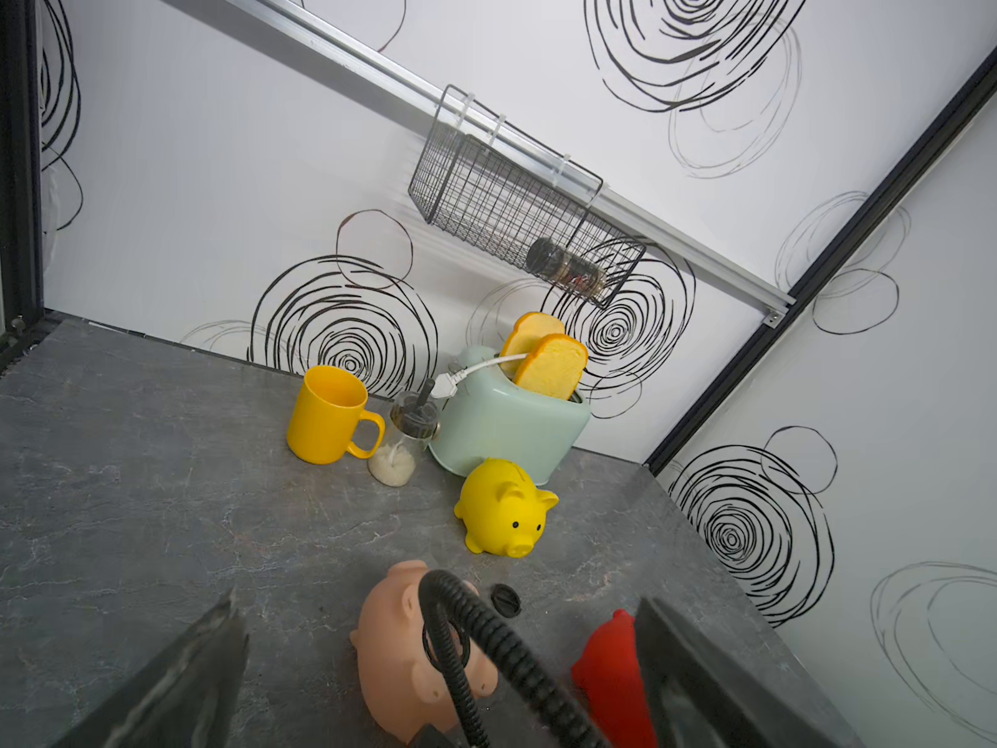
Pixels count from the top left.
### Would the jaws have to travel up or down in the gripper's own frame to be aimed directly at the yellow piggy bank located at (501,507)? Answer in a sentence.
The gripper should go down.

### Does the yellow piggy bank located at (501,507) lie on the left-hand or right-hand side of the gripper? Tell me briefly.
My answer: right.

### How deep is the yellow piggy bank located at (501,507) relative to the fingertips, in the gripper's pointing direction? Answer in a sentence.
I'd say 31.9 cm.

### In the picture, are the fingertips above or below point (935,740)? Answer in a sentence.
In the picture, the fingertips are above point (935,740).

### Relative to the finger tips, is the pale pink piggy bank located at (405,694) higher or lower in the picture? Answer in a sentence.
In the picture, the pale pink piggy bank located at (405,694) appears lower than the finger tips.

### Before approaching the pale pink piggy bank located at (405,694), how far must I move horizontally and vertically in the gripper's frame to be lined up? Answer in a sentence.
Go 2.3 cm left and 23.7 cm down.

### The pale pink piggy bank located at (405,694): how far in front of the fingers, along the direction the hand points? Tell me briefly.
11.0 cm more.

